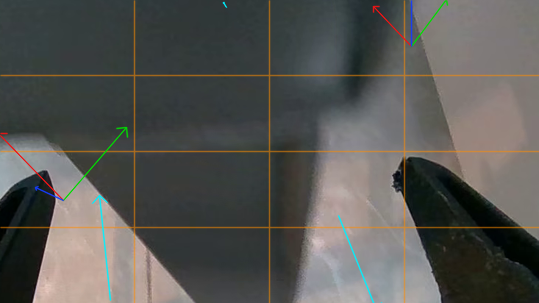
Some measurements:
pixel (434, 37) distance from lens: 54.0 centimeters
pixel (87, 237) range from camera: 57.8 centimeters
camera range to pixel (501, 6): 40.4 centimeters
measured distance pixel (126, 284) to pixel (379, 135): 37.4 centimeters
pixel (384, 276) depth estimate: 56.0 centimeters
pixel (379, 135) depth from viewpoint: 64.4 centimeters
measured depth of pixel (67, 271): 55.5 centimeters
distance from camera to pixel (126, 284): 55.0 centimeters
